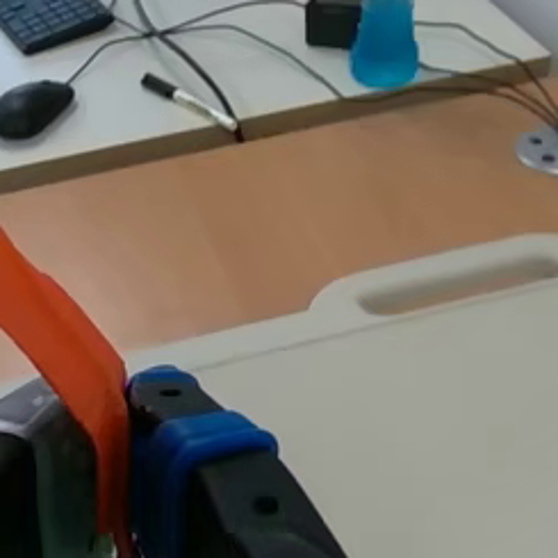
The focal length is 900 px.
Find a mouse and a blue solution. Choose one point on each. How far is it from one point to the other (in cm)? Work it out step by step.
Mouse: at (21, 112), depth: about 86.0 cm
Blue solution: at (386, 51), depth: about 87.1 cm
Gap across the image: about 36.0 cm
Depth gap = 87.1 - 86.0 = 1.1 cm
Straight-line distance = sqrt(gap across the image^2 + depth gap^2) = sqrt(36.0^2 + 1.1^2) = 36.0 cm
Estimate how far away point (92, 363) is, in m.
0.112
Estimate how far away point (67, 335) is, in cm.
11.1
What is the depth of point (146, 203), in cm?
79.6
